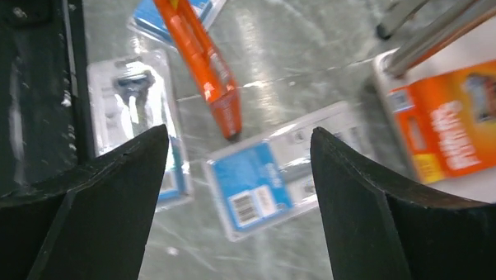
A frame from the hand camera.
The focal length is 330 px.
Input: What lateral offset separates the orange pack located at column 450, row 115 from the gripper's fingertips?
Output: 8.1 inches right.
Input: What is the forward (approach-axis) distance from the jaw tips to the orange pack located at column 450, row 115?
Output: About 4.3 inches.
